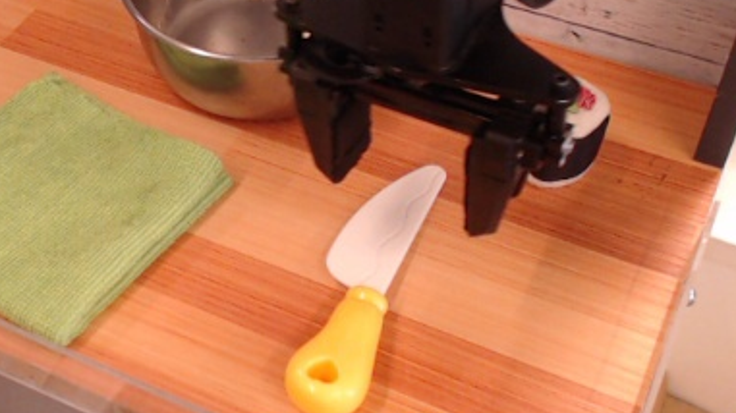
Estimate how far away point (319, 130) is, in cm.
39.9
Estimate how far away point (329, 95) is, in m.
0.387
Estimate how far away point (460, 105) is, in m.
0.371
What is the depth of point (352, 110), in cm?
40.8
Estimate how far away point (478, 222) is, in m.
0.387
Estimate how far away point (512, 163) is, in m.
0.359
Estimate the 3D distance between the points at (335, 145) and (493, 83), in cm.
7.2
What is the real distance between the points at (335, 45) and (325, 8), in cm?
1.3
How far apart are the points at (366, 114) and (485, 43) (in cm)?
6.8
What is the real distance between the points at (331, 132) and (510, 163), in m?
0.066
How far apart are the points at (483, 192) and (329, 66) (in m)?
0.065
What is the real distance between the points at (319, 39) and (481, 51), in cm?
5.6
